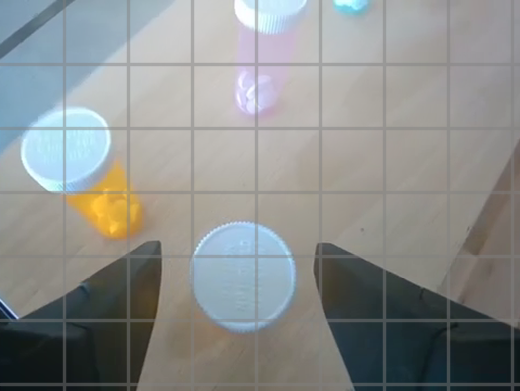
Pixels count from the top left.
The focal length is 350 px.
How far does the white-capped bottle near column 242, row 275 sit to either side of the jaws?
left 0.3 cm

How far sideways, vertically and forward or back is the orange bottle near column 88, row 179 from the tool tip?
left 4.6 cm, up 2.6 cm and back 0.0 cm

